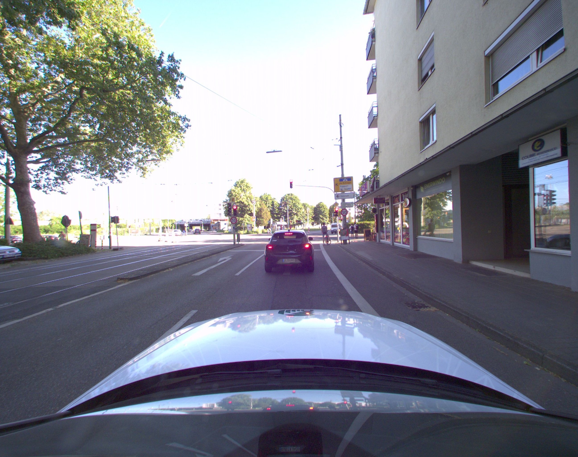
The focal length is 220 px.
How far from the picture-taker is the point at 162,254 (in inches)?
525

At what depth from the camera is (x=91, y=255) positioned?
15.1 metres

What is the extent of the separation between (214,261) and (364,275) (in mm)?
6617

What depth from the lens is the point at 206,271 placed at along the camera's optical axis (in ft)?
24.9

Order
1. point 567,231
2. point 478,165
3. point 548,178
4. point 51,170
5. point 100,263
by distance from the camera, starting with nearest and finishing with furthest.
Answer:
point 567,231, point 548,178, point 478,165, point 100,263, point 51,170

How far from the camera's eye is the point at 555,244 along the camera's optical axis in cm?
446

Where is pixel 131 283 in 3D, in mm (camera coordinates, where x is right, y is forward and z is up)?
(-4501, 6010, -1553)

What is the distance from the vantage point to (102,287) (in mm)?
5622

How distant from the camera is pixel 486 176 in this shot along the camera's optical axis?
22.8ft

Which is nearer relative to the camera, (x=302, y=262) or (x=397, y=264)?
(x=302, y=262)

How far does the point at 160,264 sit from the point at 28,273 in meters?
4.65

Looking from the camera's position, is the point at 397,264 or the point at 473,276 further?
the point at 397,264

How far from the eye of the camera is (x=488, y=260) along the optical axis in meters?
6.78

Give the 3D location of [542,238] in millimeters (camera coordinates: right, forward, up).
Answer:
(5534, 4801, -251)

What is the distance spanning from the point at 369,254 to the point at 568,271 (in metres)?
6.42

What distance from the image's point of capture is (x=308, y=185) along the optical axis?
21.0 metres

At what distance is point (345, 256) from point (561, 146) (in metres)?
7.59

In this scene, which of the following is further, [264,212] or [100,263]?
[264,212]

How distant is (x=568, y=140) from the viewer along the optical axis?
401cm

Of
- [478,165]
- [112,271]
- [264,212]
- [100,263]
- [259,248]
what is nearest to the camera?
[478,165]

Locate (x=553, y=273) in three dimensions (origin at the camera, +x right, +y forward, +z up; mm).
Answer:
(5370, 4466, -944)

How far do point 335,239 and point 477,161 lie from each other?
58.4ft

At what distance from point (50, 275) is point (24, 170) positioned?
43.0 ft
